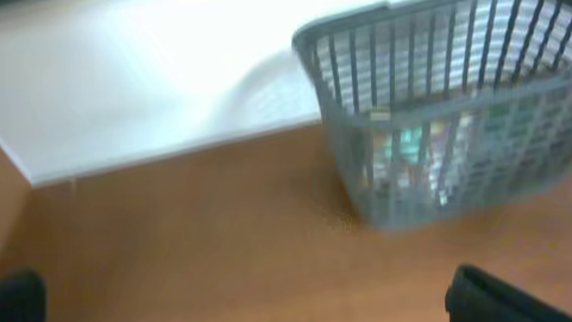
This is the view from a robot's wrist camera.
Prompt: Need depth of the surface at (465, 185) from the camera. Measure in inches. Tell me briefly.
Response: Looking through the camera, the surface at (465, 185) is about 23.1 in away.

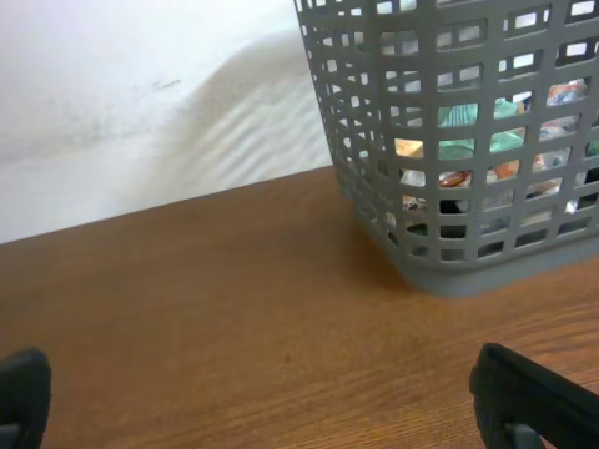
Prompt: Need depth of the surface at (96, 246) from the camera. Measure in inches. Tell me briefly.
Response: Looking through the camera, the surface at (96, 246) is about 21.1 in away.

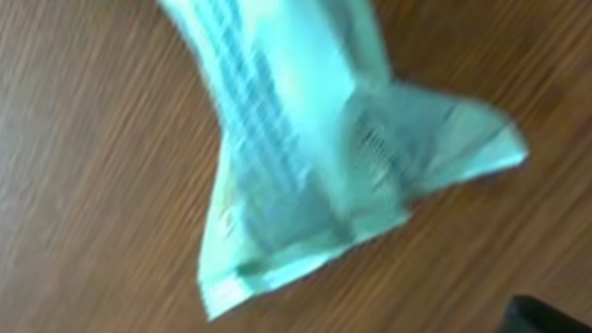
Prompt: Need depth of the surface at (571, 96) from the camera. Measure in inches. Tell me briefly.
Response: Looking through the camera, the surface at (571, 96) is about 6.0 in away.

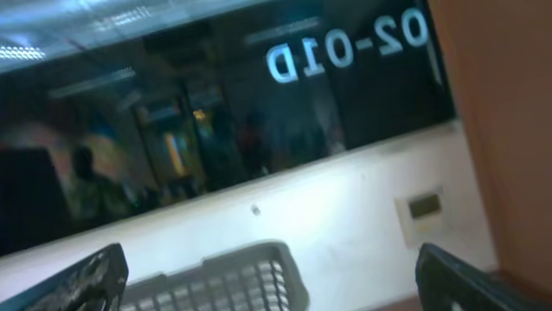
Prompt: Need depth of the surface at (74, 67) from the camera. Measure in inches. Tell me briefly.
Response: Looking through the camera, the surface at (74, 67) is about 27.0 in away.

